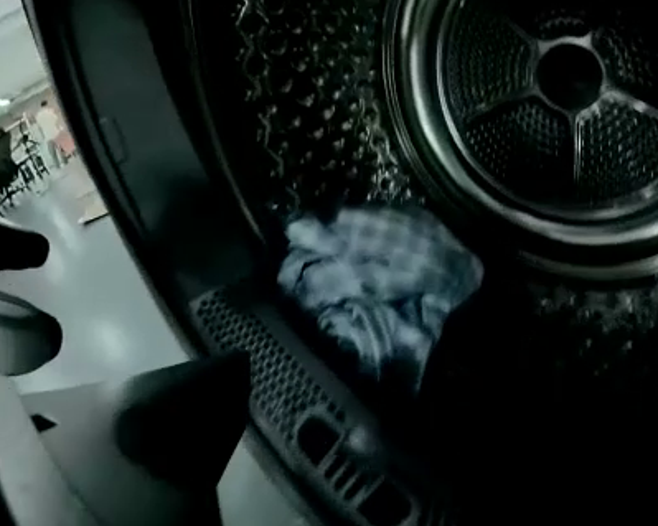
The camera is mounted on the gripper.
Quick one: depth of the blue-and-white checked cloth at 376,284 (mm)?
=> around 182 mm
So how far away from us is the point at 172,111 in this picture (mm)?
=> around 143 mm
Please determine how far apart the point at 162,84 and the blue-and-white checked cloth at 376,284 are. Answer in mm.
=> around 208 mm
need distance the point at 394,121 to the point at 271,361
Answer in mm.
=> around 410 mm
